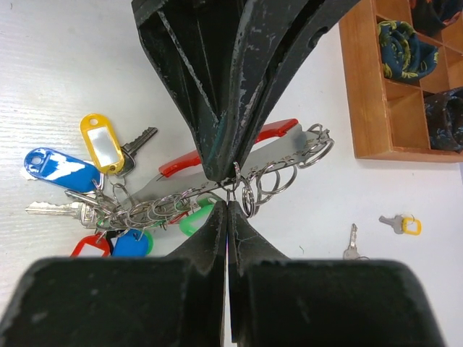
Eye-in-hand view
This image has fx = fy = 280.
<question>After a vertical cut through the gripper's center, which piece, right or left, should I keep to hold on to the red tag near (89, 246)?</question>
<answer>Left</answer>
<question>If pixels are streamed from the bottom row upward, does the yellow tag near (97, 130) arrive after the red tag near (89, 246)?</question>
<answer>Yes</answer>
